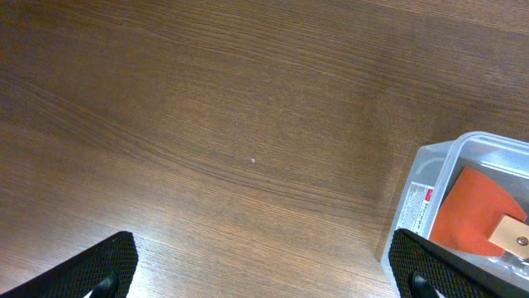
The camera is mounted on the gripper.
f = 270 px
Side offset from my fingertips to the container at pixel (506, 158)?
a: 0.271 metres to the right
b: 0.271 metres to the left
a: 0.271 metres to the right

Tool tip moves 0.1 metres along its heading. Still short of the container afterwards?
a: No
b: Yes
b: Yes

